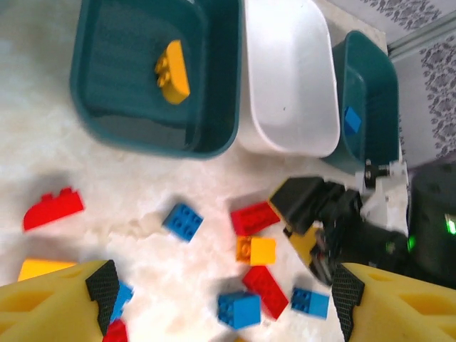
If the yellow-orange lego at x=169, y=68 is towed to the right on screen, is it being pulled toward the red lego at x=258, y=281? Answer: yes
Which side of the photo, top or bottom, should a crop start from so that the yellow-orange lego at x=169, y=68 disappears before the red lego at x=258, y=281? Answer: top
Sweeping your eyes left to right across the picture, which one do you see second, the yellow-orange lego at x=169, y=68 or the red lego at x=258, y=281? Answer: the red lego
